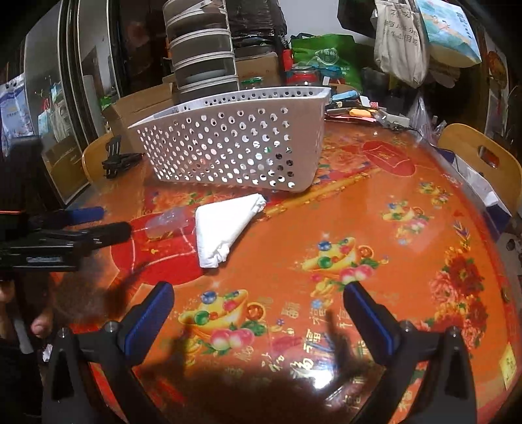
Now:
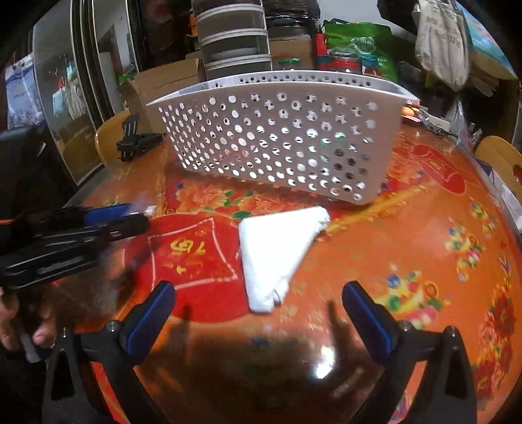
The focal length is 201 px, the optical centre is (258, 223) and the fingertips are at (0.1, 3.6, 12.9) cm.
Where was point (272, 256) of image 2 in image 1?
[215, 228]
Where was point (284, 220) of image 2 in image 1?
[227, 204]
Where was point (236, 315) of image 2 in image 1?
[193, 277]
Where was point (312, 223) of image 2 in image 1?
[250, 206]
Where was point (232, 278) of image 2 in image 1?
[191, 252]
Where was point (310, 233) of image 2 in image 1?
[248, 212]
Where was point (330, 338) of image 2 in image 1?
[266, 288]
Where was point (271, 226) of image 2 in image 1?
[217, 209]
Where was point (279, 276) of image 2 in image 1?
[221, 241]
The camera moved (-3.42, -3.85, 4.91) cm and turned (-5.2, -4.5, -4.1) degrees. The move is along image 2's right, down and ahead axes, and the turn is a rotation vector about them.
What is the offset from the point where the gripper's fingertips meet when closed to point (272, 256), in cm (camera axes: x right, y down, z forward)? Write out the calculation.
Match in image 1: (215, 228)
Lens distortion: small
Without the rotation = (215, 228) rotated by (5.2, 4.5, 4.1) degrees = (232, 207)
Disparity in y = 207 - 256 = -49 px
Pixels from centre = 207 - 223 = -16 px
Depth = (focal length · move down - pixels from centre · move ahead) / disparity = (201 · (-3.85) - (-16) · 4.91) / (-49) = (-773.85 - (-78.56)) / (-49) = -695.29 / (-49) = 14.2 cm
Right of the camera = (x - centre x) · depth / focal length = (272 - 258) · 14.2 / 201 = 1.0 cm
Down from the camera = (y - centre y) · depth / focal length = (256 - 223) · 14.2 / 201 = 2.3 cm
Offset = (right, down, depth) - fingertips = (1.0, 2.3, 14.2) - (0.1, 3.6, 12.9) = (0.9, -1.3, 1.3) cm
Between the fingers? no
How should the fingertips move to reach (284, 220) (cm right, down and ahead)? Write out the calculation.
Match in image 1: (227, 204)
Lens distortion: small
Without the rotation = (227, 204) rotated by (5.2, 4.5, 4.1) degrees = (245, 184)
Disparity in x = 245 - 284 = -39 px
Pixels from centre = 245 - 258 = -13 px
Depth = (focal length · move right - pixels from centre · move ahead) / disparity = (201 · (-3.42) - (-13) · 4.91) / (-39) = (-687.42 - (-63.83)) / (-39) = -623.59 / (-39) = 16.0 cm
Right of the camera = (x - centre x) · depth / focal length = (284 - 258) · 16.0 / 201 = 2.1 cm
Down from the camera = (y - centre y) · depth / focal length = (220 - 223) · 16.0 / 201 = -0.2 cm
Offset = (right, down, depth) - fingertips = (2.1, -0.2, 16.0) - (0.1, 3.6, 12.9) = (2.0, -3.8, 3.1) cm
Between the fingers? no
